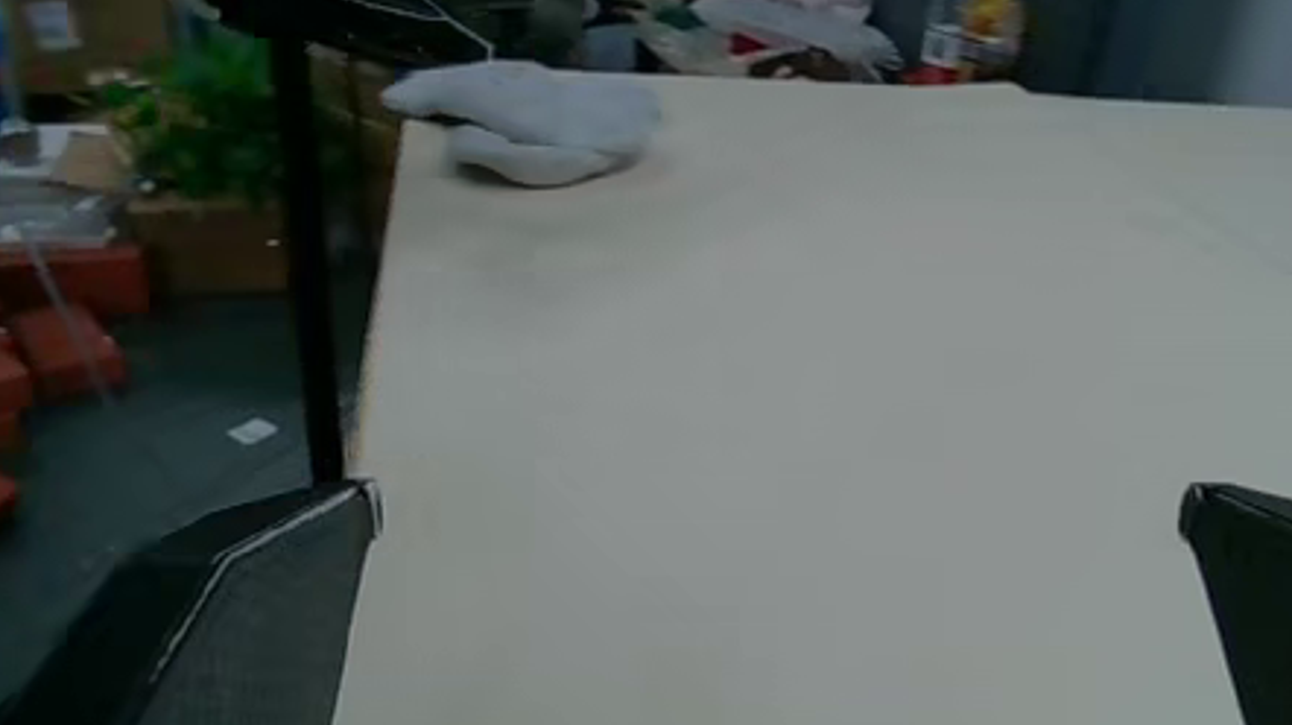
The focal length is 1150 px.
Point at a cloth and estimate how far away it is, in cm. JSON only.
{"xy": [536, 127], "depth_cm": 52.4}
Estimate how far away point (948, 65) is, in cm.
112.0
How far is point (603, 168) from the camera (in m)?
0.527
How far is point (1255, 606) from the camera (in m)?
0.093
